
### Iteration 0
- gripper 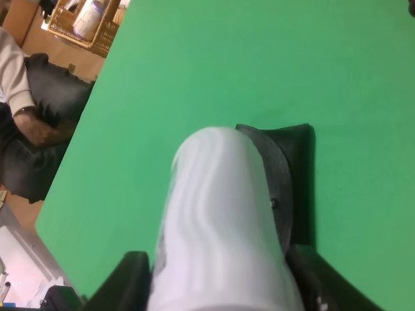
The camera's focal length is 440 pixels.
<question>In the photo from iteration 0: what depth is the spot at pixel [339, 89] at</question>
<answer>about 40.7 cm</answer>

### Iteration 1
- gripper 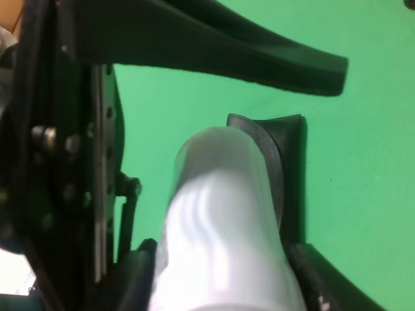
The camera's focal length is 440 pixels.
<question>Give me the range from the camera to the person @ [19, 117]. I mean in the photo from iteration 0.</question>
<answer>about 122.1 cm</answer>
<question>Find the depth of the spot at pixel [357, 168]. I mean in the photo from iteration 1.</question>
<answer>about 36.5 cm</answer>
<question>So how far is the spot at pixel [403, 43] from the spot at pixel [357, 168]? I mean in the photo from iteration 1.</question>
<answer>about 11.2 cm</answer>
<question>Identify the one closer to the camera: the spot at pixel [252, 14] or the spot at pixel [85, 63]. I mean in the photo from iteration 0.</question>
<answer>the spot at pixel [252, 14]</answer>
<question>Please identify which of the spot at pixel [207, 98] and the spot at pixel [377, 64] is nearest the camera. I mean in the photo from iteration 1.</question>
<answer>the spot at pixel [377, 64]</answer>
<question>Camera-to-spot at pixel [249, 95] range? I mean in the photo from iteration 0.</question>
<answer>about 48.6 cm</answer>
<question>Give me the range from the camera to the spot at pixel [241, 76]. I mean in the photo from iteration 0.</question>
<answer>about 50.4 cm</answer>
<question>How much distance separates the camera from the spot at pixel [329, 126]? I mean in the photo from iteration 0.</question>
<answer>about 40.4 cm</answer>
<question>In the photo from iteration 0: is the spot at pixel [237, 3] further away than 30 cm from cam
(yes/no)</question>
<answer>yes</answer>
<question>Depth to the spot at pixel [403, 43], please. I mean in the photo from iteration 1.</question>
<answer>about 37.1 cm</answer>
